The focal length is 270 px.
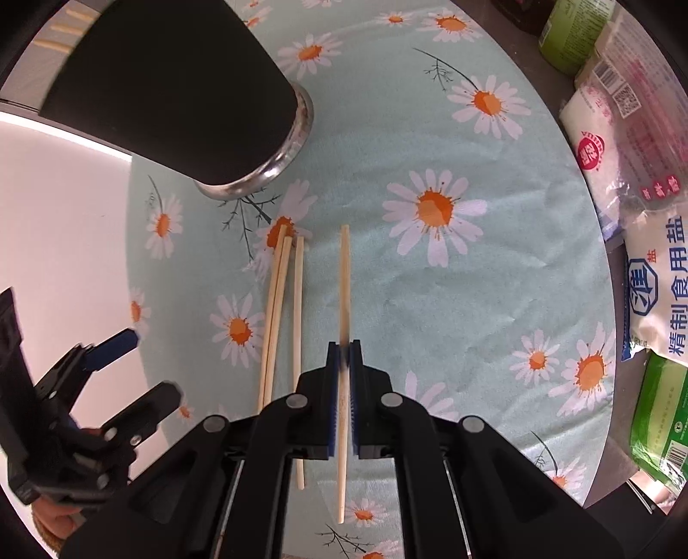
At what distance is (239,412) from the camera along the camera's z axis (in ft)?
0.593

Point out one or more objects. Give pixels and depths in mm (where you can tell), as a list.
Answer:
- black holder (172,86)
- daisy cloth (430,301): 146 mm

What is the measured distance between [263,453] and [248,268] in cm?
14.0

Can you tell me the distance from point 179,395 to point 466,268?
177 millimetres

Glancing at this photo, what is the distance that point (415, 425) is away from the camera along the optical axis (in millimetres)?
66

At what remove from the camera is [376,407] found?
7.8cm

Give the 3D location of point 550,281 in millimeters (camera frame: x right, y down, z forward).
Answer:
(129, -3, 125)

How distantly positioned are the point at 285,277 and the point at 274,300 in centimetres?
1.7

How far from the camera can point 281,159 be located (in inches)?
6.55

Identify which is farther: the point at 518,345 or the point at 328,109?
the point at 328,109

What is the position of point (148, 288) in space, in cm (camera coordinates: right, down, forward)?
(-19.1, 0.3, 21.0)

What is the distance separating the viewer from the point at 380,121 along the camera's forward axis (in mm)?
153

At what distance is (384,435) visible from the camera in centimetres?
7.0

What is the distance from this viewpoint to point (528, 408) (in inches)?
5.01

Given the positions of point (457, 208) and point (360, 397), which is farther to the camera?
point (457, 208)

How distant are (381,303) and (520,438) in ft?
0.458

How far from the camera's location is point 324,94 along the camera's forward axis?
0.164 meters

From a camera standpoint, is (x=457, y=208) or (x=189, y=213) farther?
(x=189, y=213)
